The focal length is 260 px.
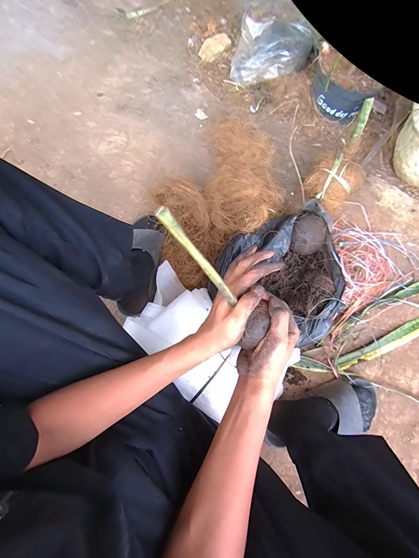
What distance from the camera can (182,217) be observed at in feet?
1.836

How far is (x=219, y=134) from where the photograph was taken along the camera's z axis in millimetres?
677

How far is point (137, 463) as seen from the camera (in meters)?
0.306

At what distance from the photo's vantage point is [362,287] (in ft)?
1.913

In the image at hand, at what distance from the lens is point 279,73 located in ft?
2.314

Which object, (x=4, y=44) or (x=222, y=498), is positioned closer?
(x=222, y=498)

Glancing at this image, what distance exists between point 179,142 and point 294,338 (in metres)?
0.610

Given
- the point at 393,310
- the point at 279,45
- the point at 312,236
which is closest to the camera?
the point at 312,236

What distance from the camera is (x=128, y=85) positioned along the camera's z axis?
2.506 feet

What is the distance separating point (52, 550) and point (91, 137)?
84.5 cm

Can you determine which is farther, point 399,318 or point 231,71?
point 231,71

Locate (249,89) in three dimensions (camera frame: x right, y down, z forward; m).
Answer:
(0.113, -0.542, 0.734)

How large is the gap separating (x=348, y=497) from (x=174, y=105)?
0.929 metres

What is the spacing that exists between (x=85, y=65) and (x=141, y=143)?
358 millimetres

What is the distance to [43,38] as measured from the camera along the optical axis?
83.6 cm

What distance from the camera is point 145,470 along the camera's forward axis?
0.307 m

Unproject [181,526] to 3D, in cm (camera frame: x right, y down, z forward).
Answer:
(-3.1, 27.3, 28.4)

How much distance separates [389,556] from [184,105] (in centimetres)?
95.7

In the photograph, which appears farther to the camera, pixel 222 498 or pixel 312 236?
pixel 312 236

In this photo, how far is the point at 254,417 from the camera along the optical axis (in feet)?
0.985

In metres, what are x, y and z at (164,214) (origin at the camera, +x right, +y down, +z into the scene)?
(-0.043, -0.062, 0.245)

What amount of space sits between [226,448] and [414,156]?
27.95 inches

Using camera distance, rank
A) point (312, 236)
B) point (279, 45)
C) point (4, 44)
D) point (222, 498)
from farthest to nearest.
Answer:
point (4, 44) → point (279, 45) → point (312, 236) → point (222, 498)
